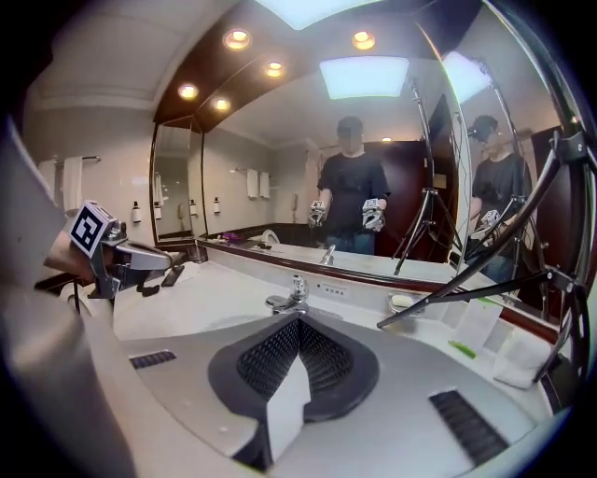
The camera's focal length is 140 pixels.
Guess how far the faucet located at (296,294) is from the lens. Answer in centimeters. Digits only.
37.4

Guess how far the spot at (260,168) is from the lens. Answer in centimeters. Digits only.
169.7

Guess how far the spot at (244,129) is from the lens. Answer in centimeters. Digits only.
135.7

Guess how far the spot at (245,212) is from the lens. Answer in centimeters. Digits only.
163.7

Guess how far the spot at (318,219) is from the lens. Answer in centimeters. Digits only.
85.5

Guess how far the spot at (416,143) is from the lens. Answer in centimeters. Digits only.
102.4

